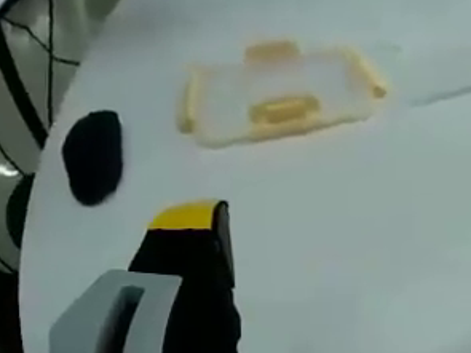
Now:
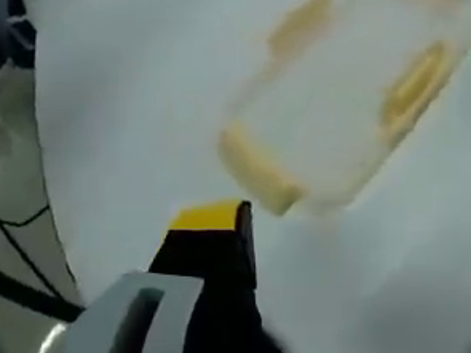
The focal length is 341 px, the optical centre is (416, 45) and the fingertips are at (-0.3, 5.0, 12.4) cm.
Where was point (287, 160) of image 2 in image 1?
[204, 112]
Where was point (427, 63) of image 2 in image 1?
[296, 103]
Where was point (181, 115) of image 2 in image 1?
[180, 62]
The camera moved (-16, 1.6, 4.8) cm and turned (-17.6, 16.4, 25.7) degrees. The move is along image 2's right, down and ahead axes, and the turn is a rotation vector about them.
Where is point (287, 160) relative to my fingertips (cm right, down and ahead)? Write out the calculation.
Same point in image 1: (204, 112)
Lens distortion: too large to triangulate
Depth ≈ 18.2 cm
Right of the camera ≈ -7.6 cm
Down from the camera ≈ 6.8 cm
From the fingertips = (right, down, depth) - fingertips = (-7.6, 6.8, 18.2) - (-0.3, 5.0, 12.4) = (-7.3, 1.8, 5.8) cm
Between the fingers? no
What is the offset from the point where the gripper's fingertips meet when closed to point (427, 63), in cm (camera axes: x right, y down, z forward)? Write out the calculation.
Same point in image 1: (296, 103)
Lens distortion: small
Corrected for the turn = (296, 103) rotated by (17.6, -16.4, -25.7) degrees = (199, 76)
Disparity in x = 199 - 427 = -228 px
Pixels from centre = 199 - 416 = -217 px
Depth = (focal length × move right - pixels from centre × move ahead) / disparity = (341 × (-16) - (-217) × 4.8) / (-228) = (-5456 - (-1041.6)) / (-228) = -4414.4 / (-228) = 19.4 cm
Right of the camera = (x - centre x) × depth / focal length = (427 - 416) × 19.4 / 341 = 0.6 cm
Down from the camera = (y - centre y) × depth / focal length = (63 - 45) × 19.4 / 341 = 1.0 cm
From the fingertips = (right, down, depth) - fingertips = (0.6, 1.0, 19.4) - (-0.3, 5.0, 12.4) = (0.9, -4.0, 7.0) cm
Between the fingers? no
